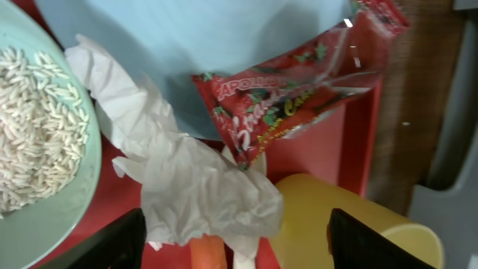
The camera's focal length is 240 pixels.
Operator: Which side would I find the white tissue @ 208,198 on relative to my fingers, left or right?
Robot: left
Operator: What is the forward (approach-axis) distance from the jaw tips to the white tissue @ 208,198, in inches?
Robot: 0.4 in
